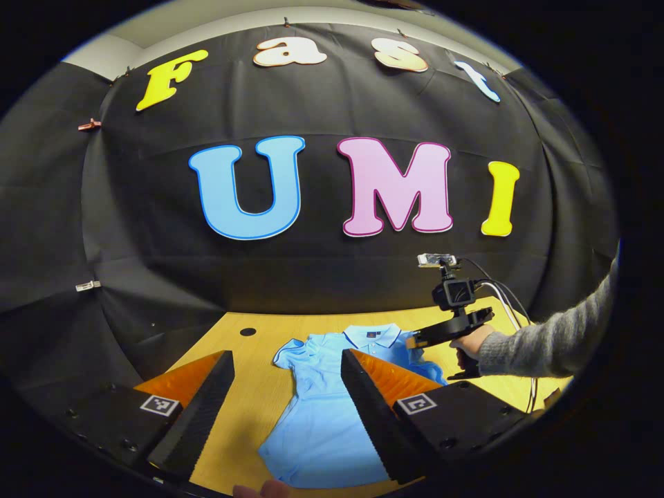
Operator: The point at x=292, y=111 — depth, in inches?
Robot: 20.5 inches
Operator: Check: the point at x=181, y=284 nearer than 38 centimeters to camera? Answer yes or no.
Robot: No
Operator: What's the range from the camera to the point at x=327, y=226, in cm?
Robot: 61.0 centimeters
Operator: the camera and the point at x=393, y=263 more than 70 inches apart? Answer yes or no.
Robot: No
